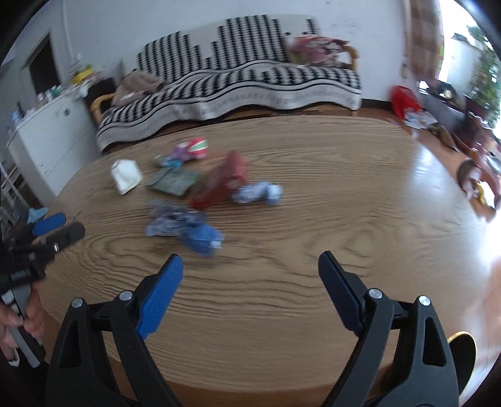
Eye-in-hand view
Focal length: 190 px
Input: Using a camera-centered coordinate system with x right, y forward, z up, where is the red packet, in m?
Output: -0.035, 0.232, 0.028
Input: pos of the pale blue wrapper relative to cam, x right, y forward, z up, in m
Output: 0.009, 0.255, 0.014
